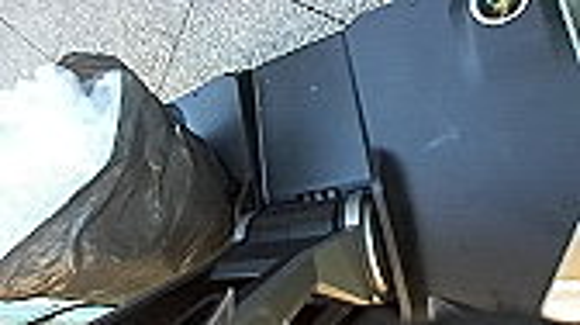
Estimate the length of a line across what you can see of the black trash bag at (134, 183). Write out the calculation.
Physical span: about 22.9 cm
Edges: (99, 303), (158, 104)
Apparent span = sqrt((158 - 99)^2 + (303 - 104)^2) = 208 px
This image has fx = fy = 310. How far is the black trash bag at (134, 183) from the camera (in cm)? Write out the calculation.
Depth = focal length * physical span / apparent span = 310 * 22.9 / 208 = 34.1 cm
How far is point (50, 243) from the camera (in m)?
0.294
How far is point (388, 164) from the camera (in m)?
0.397
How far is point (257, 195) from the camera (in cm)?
49.2
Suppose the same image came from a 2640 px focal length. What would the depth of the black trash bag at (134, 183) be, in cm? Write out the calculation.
Depth = focal length * physical span / apparent span = 2640 * 22.9 / 208 = 290.7 cm
